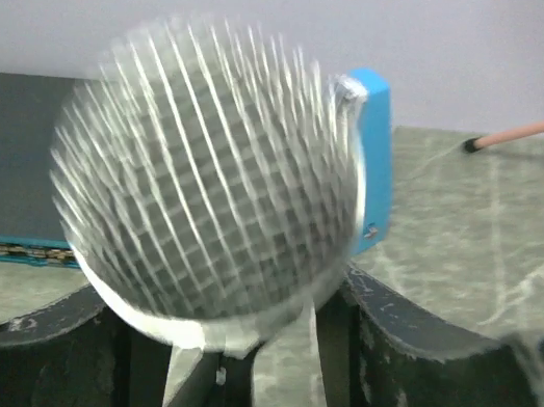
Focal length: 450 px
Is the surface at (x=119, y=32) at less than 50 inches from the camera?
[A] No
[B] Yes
B
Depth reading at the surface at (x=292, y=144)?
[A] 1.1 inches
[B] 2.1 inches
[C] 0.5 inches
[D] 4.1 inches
D
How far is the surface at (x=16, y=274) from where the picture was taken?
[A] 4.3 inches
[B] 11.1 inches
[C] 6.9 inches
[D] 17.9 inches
D
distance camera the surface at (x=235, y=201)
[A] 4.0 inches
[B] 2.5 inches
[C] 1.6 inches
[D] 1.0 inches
A
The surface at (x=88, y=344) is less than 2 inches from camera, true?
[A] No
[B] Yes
A
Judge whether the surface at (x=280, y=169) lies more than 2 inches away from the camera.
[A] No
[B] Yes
B
